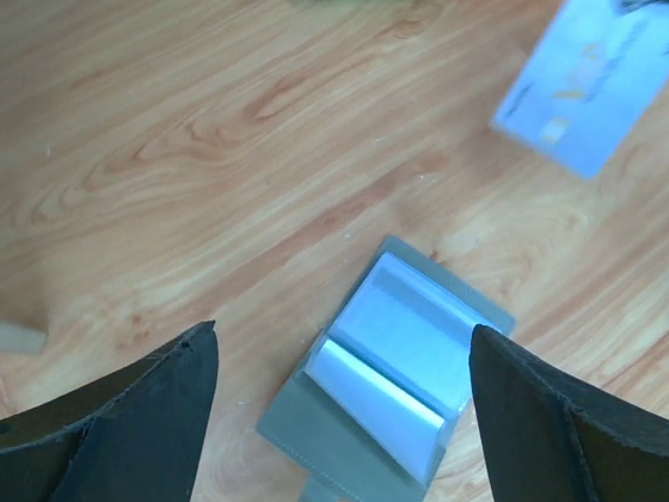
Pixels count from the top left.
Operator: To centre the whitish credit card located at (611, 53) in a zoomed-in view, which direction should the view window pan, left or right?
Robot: Right.
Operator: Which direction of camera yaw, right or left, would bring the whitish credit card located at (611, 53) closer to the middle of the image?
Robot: Right.
